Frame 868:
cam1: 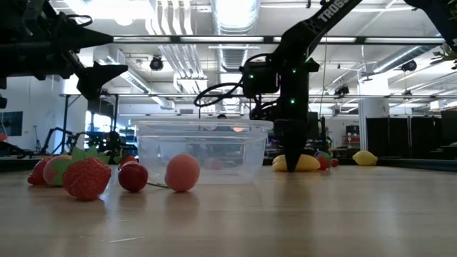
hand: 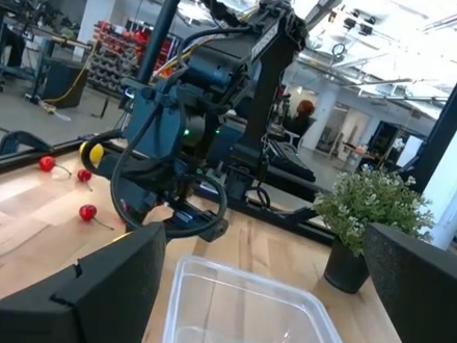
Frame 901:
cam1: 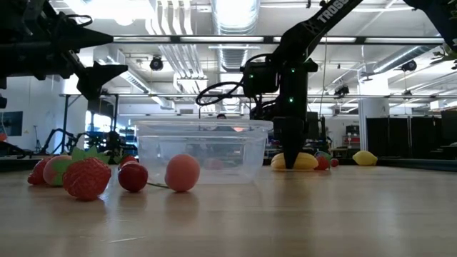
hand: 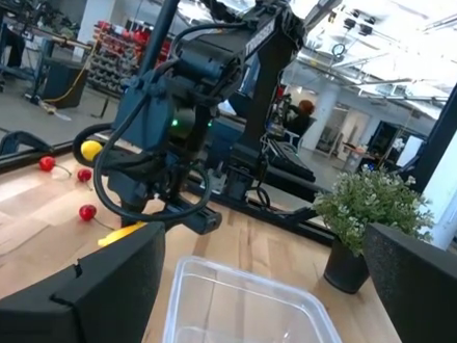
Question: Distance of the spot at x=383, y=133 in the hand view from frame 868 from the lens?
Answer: 14 ft

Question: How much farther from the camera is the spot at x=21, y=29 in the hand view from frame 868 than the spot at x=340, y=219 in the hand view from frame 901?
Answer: 10 ft

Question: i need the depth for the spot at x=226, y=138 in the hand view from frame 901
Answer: 3 ft

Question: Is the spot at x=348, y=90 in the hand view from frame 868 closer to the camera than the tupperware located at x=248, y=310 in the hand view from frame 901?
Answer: no

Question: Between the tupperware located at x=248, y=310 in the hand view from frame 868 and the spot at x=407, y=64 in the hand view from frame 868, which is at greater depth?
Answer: the spot at x=407, y=64 in the hand view from frame 868

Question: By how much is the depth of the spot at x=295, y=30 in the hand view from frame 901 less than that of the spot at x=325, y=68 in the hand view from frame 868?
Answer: 13 ft

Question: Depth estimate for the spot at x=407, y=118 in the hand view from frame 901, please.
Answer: 14 ft

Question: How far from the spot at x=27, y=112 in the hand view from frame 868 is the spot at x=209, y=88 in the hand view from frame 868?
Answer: 11 ft

